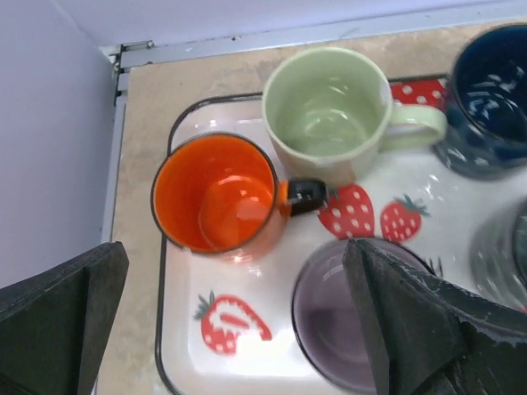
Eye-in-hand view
Comparing the pale green cup seen at (330, 108) with the mauve cup seen at (325, 315), the fingertips are nearer to the mauve cup.
The forward offset of the orange cup seen at (223, 204) from the gripper's fingertips along the gripper's pointing direction is 136 millimetres.
Horizontally, the orange cup seen at (223, 204) is offset from the gripper to the left.
